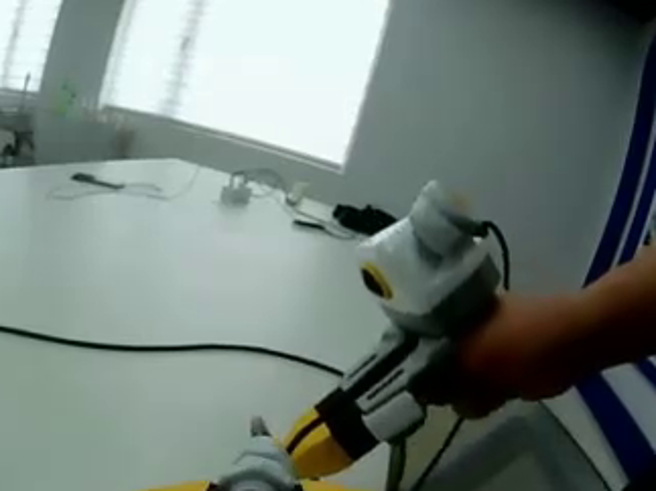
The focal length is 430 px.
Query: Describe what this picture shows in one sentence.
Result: A person's hand grips a grey, black and yellow device beside a large white table with cables and small items on it, in a room with bright windows.
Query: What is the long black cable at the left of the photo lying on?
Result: The white table
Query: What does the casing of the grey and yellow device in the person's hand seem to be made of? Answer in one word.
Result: Plastic
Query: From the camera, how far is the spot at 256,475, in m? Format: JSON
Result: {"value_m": 0.11}
